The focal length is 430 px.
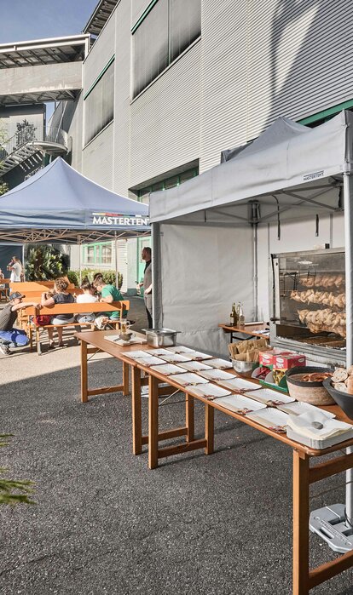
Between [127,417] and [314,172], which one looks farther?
[127,417]

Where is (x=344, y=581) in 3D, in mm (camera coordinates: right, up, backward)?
(861, -1457, -2209)

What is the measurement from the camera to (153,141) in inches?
627

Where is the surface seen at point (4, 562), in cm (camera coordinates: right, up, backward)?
(-93, -144, -234)

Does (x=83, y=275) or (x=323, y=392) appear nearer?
(x=323, y=392)

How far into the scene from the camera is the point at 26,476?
328 centimetres

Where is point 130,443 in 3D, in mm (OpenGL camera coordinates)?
(-409, -1316, -3875)

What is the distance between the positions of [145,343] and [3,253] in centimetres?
2288

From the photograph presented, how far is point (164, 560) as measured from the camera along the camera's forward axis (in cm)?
233

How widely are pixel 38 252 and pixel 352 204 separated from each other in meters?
20.9

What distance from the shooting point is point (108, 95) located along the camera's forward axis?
21.4 metres

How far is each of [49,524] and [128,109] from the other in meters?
18.3

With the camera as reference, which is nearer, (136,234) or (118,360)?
(118,360)

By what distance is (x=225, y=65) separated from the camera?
11.1 metres

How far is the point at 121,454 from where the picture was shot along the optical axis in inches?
144

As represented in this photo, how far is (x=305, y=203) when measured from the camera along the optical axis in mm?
5242

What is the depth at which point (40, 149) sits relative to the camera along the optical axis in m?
28.9

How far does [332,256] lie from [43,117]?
35.1 m

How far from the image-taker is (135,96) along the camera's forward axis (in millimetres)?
17672

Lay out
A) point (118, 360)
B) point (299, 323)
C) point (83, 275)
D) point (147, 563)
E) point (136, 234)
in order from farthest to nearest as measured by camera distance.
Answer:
1. point (83, 275)
2. point (136, 234)
3. point (118, 360)
4. point (299, 323)
5. point (147, 563)

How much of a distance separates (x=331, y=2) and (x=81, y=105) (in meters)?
21.7

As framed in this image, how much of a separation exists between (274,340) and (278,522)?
1.63m

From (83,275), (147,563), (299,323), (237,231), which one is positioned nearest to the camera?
(147,563)
